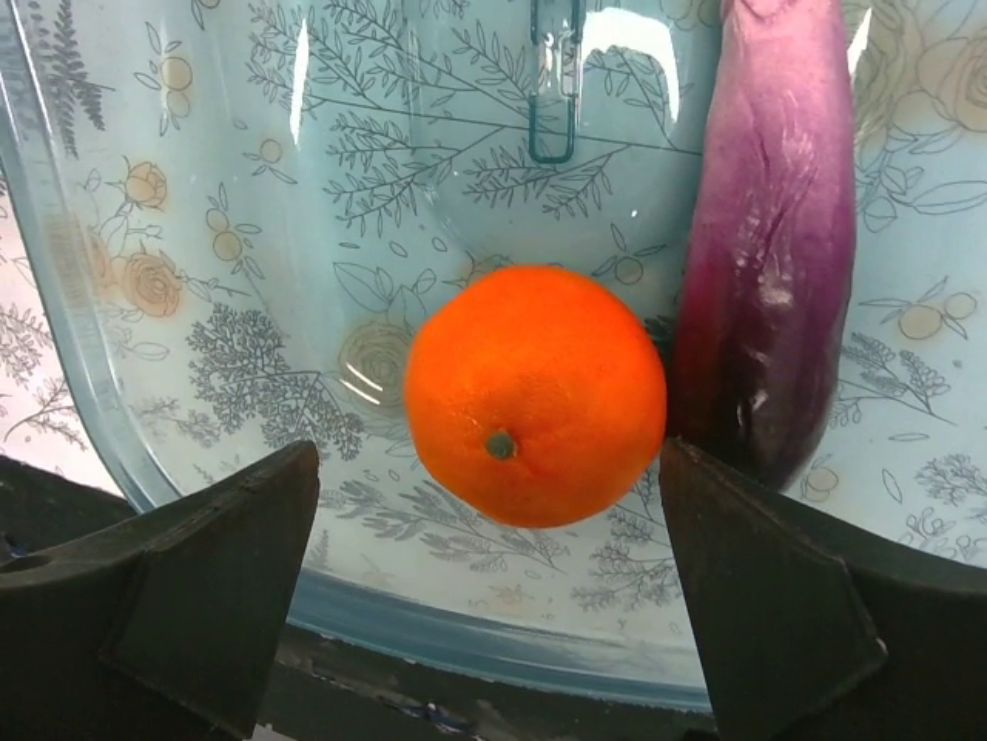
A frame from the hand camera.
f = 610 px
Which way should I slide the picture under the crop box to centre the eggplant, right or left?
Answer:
left
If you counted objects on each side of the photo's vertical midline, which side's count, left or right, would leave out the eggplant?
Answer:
left
